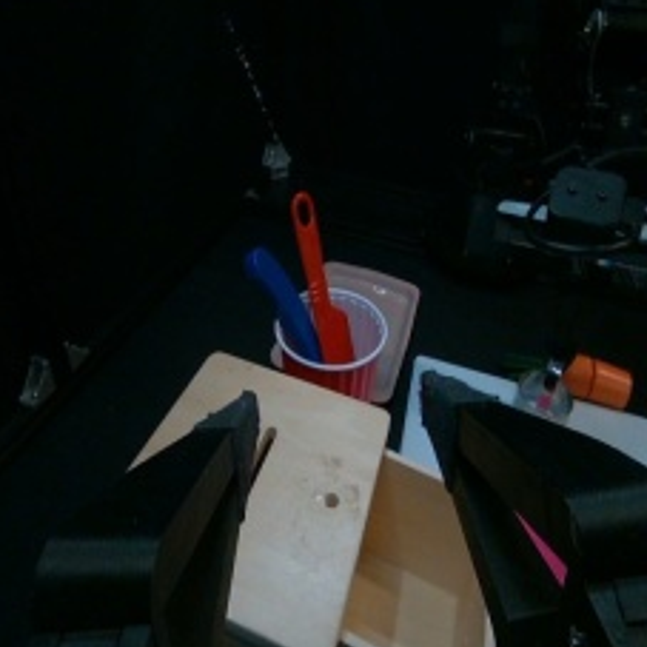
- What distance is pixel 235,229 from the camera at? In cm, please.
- 74.4 centimeters
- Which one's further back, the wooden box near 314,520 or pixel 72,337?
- pixel 72,337
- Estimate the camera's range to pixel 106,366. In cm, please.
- 50.4 centimeters
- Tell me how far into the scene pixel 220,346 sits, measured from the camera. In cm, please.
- 54.0 centimeters
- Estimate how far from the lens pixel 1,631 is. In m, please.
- 0.315 meters
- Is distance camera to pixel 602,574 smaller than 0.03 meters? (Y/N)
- N
